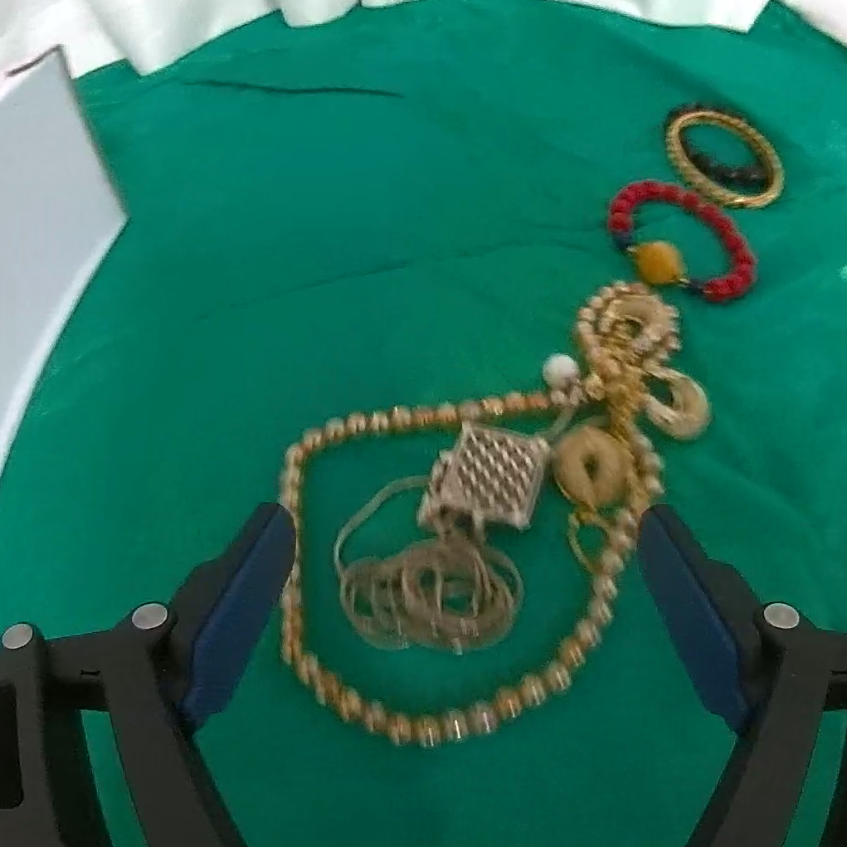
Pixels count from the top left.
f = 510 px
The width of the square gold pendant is 3.0 cm.
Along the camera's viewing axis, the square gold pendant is 13.8 cm out.
